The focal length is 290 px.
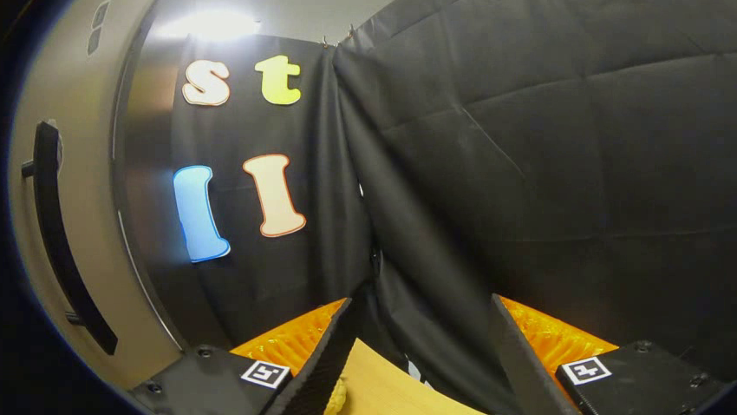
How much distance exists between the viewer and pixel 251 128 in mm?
915

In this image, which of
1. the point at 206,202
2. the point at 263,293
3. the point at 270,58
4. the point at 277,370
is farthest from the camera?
the point at 270,58

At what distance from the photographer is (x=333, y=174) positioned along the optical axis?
3.529 feet

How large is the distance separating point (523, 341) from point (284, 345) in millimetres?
101

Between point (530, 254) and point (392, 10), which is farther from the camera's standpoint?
point (392, 10)

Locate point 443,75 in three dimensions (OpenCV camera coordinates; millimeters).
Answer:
(196, -415, 654)

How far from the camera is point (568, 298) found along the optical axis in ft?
1.57

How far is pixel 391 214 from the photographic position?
93.1 cm

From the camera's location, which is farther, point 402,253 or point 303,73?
point 303,73

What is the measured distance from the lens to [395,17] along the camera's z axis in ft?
2.50

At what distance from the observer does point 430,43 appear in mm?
666

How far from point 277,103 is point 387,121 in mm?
478

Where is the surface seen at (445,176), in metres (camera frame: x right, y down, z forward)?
(0.209, -0.095, 0.722)

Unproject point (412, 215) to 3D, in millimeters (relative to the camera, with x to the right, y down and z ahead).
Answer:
(139, 31, 866)

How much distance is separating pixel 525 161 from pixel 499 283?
37.2cm

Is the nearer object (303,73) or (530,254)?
(530,254)

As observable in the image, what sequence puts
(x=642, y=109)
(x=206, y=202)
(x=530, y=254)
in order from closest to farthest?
(x=642, y=109) → (x=530, y=254) → (x=206, y=202)

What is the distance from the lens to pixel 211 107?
800 mm

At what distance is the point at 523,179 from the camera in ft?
1.77

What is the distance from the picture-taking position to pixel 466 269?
745mm

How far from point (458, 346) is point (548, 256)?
528 mm

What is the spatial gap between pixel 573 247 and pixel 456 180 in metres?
0.36

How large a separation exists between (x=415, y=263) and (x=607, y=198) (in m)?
0.63
